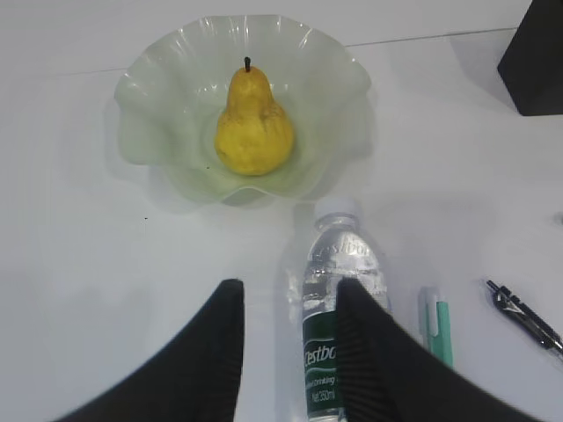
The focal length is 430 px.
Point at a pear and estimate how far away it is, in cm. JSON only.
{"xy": [252, 133], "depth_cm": 34.0}
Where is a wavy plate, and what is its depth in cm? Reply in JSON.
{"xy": [158, 97], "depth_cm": 39.7}
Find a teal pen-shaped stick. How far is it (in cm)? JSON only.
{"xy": [435, 324], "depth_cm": 30.9}
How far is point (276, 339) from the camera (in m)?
0.314
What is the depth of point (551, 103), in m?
0.416
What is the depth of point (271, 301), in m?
0.329
